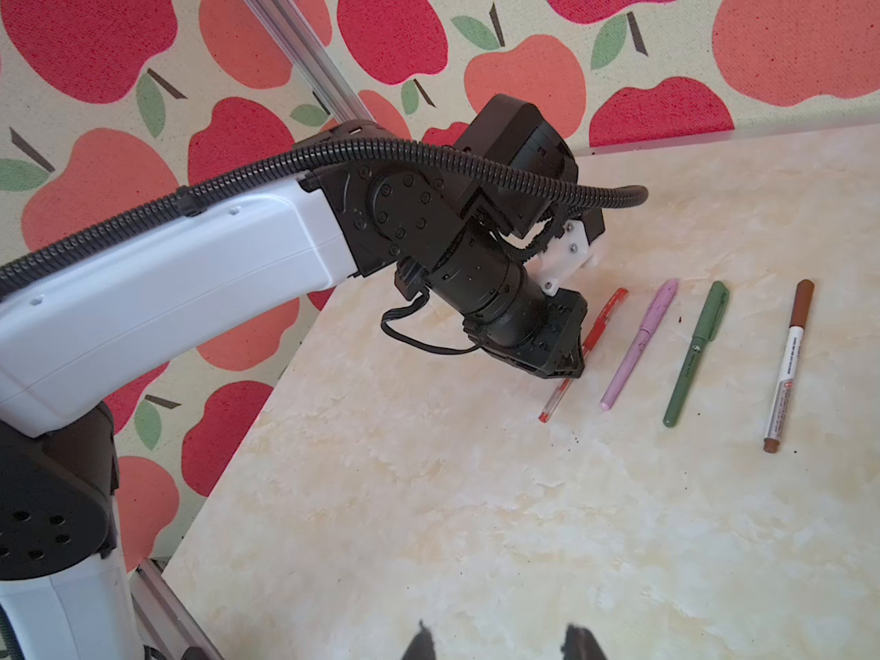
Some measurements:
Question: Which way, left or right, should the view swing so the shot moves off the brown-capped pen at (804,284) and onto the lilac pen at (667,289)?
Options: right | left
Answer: left

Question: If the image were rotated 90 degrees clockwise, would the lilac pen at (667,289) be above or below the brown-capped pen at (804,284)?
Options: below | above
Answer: above

